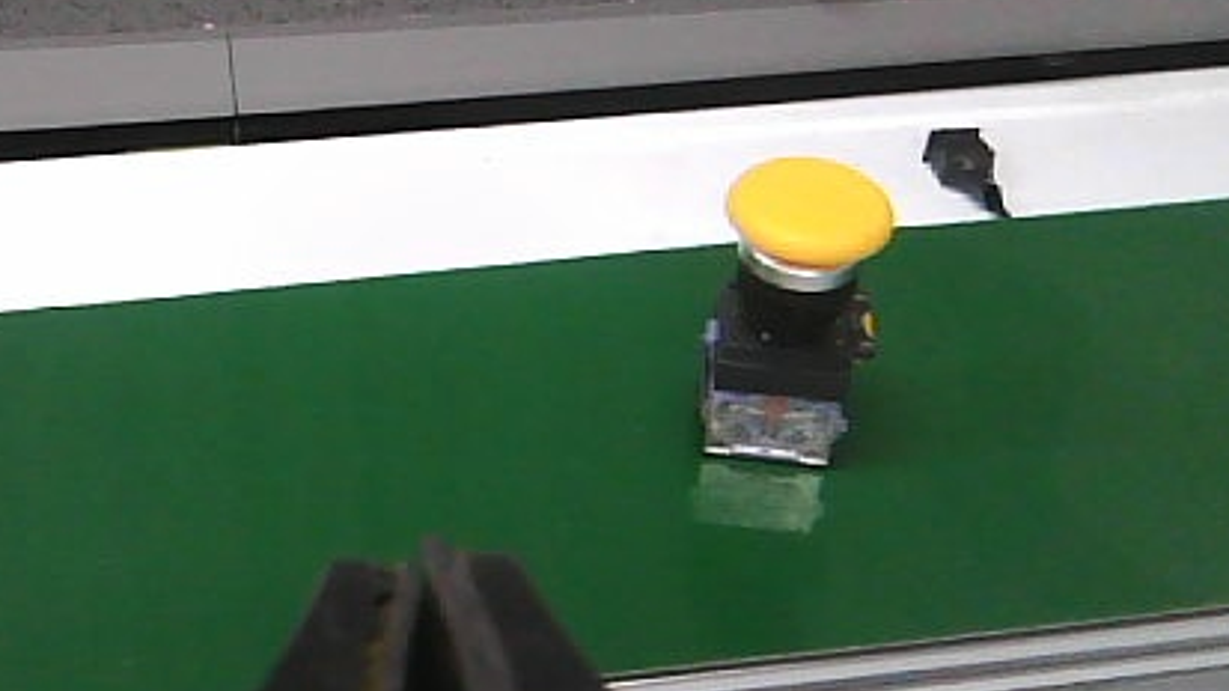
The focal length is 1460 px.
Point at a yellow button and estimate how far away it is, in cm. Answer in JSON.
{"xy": [807, 212], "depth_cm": 34.4}
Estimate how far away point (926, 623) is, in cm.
34.1
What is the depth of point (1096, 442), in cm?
38.4
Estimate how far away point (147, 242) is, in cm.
56.5
